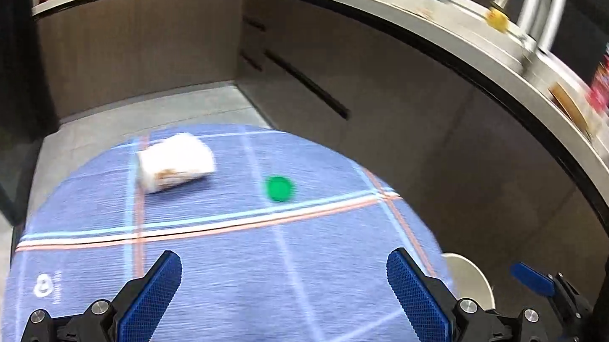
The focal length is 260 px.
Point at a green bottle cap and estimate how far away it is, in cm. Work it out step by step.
Location: (279, 188)
Opposite edges: (265, 189), (295, 189)
Size in the image = 295 - 265 = 30 px
Actual size: about 3.8 cm
Distance = focal length * actual size / size in the image = 260 * 3.8 / 30 = 32.9 cm
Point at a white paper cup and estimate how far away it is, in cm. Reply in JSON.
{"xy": [175, 161], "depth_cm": 27.7}
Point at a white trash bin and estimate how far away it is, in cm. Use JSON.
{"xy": [467, 277], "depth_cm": 41.5}
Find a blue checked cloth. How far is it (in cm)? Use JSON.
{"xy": [251, 300], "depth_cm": 22.7}
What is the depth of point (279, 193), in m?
0.324
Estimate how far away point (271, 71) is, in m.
1.230
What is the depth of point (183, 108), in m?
1.415
